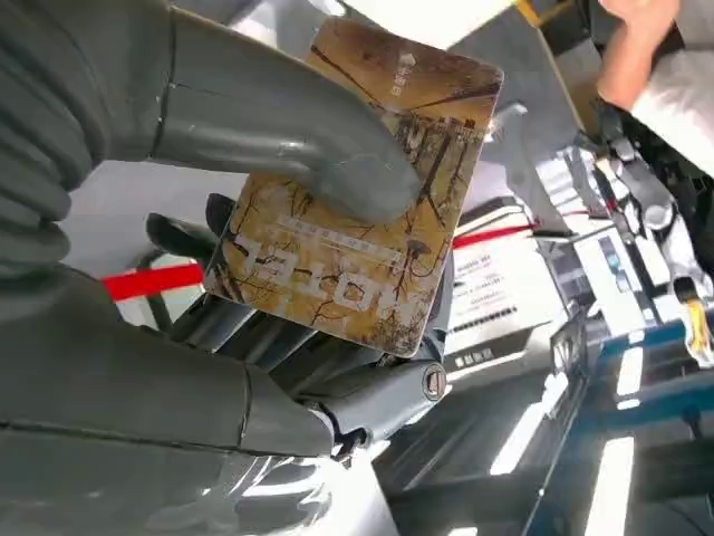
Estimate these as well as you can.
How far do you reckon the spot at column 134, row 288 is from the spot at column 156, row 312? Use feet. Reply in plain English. The direct distance between the spot at column 134, row 288 and the spot at column 156, row 312 works out to 8.9 ft.
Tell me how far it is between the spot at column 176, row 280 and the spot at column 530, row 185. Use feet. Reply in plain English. Between the spot at column 176, row 280 and the spot at column 530, row 185, the distance is 9.1 ft.
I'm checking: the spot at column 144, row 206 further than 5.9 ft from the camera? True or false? true
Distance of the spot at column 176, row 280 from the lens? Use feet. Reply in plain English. The photo places the spot at column 176, row 280 at a depth of 3.3 ft.
